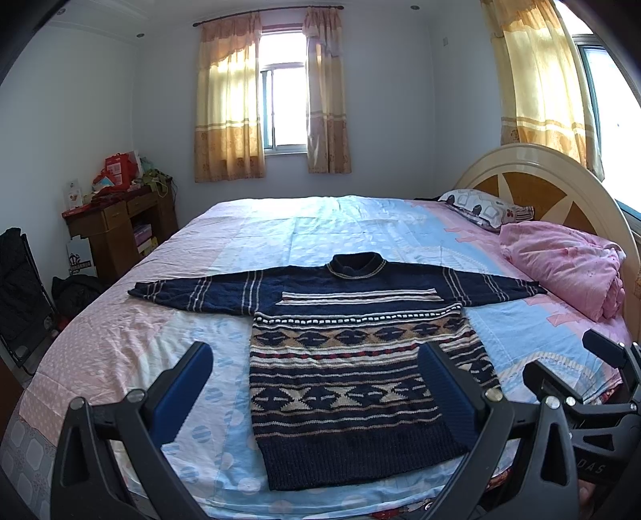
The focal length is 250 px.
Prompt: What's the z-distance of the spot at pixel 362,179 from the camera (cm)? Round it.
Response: Its depth is about 226 centimetres.

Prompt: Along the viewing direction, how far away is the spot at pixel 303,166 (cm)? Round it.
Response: Estimated at 221 centimetres.

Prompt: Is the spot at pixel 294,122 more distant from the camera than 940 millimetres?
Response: Yes.

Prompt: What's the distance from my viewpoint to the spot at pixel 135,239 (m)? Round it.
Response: It's about 1.72 metres away.

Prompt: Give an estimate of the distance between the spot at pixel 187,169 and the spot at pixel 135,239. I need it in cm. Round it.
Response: About 94 centimetres.

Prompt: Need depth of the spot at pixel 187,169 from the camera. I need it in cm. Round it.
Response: Estimated at 217 centimetres.

